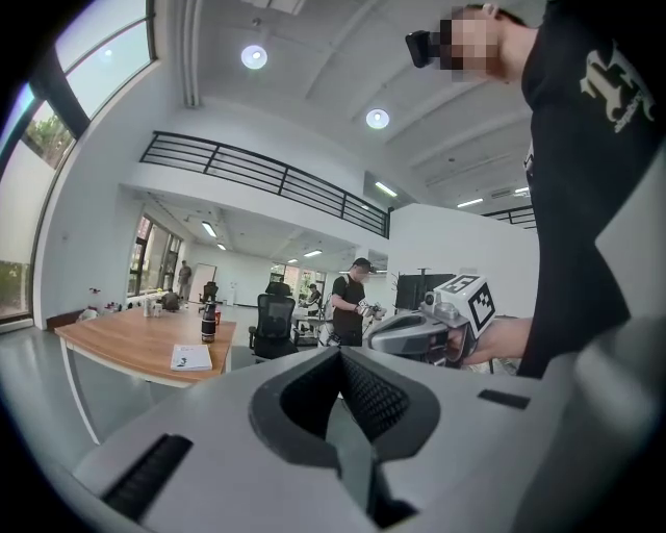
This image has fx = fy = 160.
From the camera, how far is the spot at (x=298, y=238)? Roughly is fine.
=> 15 ft from the camera.
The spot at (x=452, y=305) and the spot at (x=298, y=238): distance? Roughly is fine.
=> 15 ft or so.
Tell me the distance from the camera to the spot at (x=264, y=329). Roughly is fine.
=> Close to 6 ft.
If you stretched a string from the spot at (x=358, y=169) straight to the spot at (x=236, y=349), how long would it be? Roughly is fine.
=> My estimate is 17 ft.
